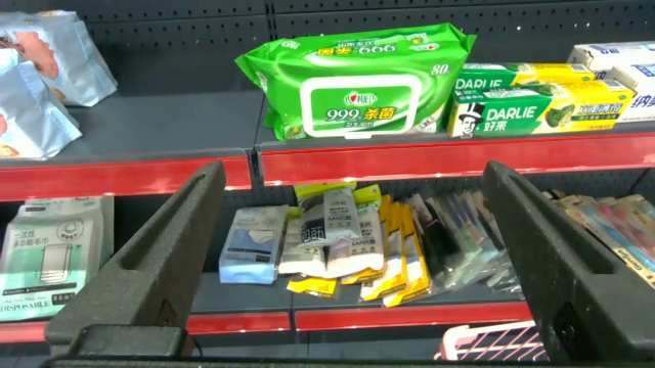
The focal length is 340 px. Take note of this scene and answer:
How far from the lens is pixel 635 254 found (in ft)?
2.145

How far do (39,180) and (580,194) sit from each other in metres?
1.007

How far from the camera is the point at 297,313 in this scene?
664 millimetres

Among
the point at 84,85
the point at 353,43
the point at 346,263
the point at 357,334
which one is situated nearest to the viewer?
the point at 353,43

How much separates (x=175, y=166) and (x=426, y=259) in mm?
499

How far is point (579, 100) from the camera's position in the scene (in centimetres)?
34.8

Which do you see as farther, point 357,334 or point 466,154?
point 357,334

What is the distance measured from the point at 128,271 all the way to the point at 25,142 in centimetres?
41.0

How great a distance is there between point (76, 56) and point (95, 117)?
77 millimetres

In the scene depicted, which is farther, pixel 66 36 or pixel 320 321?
pixel 320 321

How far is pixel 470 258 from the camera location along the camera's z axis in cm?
65.3

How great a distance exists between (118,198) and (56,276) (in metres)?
0.194

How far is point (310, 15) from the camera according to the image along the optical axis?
556 millimetres

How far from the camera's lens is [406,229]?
714 mm

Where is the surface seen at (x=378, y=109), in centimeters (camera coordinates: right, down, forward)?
(5.3, -7.6, 33.2)

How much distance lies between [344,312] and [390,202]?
262 mm

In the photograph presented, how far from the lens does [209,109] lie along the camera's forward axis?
1.465 feet

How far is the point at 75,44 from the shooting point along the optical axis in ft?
1.402

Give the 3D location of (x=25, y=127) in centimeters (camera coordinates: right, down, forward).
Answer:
(-32.0, -6.5, 36.3)

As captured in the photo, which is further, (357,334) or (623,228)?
(357,334)

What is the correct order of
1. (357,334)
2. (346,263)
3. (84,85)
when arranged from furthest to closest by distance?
1. (357,334)
2. (346,263)
3. (84,85)

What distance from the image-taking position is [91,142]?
15.98 inches

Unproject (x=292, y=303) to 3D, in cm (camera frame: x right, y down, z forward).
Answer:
(-6.4, 23.1, 67.5)
